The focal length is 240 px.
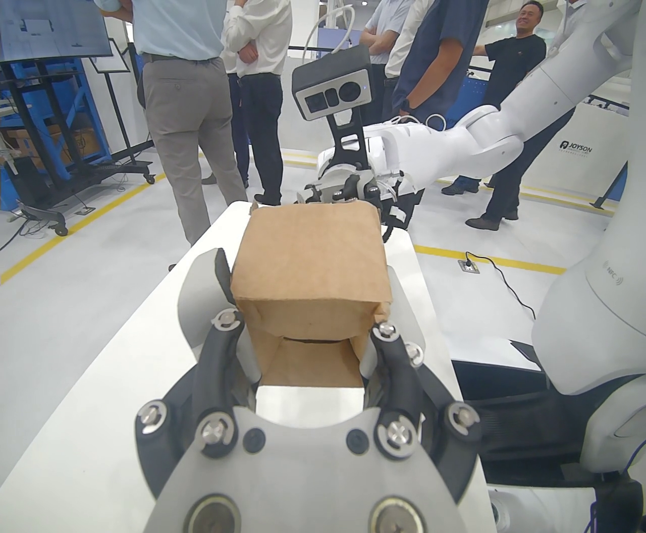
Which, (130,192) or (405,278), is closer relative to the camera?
(405,278)

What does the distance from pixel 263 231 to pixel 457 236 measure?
2.267 meters

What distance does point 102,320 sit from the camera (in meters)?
1.114

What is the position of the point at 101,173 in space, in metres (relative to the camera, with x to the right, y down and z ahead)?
(-1.840, -0.861, 2.036)

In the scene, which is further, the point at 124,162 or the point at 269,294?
the point at 124,162

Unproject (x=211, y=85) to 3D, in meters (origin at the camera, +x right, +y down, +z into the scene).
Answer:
(-0.375, -0.716, 0.898)

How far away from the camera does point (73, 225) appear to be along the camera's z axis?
66.70 inches

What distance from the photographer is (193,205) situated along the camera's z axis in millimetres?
1104

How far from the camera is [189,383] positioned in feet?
0.254

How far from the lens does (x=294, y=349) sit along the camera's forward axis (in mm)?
129

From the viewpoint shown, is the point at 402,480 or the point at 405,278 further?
the point at 405,278

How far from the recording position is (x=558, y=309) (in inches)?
14.87

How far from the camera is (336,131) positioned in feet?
0.834

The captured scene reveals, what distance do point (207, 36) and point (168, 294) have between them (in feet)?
3.082

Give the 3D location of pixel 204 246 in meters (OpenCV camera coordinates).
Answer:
(-0.268, -0.064, 0.616)

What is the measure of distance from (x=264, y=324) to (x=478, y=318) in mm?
1568

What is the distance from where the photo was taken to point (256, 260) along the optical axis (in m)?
0.110

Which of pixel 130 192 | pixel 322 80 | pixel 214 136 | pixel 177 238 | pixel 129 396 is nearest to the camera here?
pixel 322 80

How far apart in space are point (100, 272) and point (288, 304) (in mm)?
1743

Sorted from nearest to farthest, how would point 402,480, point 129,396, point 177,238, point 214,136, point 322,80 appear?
point 402,480
point 322,80
point 129,396
point 214,136
point 177,238

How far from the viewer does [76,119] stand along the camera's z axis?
2172 mm

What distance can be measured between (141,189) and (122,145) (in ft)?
3.402

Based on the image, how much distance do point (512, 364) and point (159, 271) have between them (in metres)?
1.675
